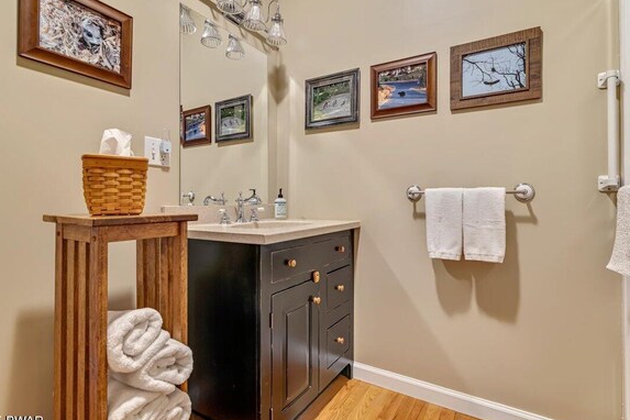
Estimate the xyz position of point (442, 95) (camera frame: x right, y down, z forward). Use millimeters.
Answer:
(623, -563, 1585)

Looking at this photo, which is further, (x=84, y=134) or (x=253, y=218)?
(x=253, y=218)

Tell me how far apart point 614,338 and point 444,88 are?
4.11 ft

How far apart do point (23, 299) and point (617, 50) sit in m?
2.29

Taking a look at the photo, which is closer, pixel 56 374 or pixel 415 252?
pixel 56 374

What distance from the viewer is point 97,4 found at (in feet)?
3.87

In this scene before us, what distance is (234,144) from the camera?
1.85 m

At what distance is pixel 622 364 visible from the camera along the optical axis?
49.4 inches

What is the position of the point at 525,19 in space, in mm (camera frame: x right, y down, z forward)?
(912, -830, 1407)

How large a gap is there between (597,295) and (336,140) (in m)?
1.38

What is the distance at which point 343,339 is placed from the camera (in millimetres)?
1731

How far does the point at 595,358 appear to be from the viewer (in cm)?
131

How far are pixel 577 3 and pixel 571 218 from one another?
2.85 feet

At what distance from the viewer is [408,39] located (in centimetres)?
167

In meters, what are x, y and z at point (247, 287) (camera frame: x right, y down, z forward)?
(-0.24, 0.28, 1.17)

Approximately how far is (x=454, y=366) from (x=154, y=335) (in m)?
1.37

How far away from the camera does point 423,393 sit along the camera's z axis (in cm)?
163

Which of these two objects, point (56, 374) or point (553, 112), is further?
point (553, 112)

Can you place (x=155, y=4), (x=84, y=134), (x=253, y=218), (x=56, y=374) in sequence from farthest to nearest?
(x=253, y=218)
(x=155, y=4)
(x=84, y=134)
(x=56, y=374)

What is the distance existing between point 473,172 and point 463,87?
40 centimetres

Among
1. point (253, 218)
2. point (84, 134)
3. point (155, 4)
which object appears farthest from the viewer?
point (253, 218)

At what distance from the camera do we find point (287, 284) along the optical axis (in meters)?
1.29

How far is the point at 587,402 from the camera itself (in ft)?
4.34
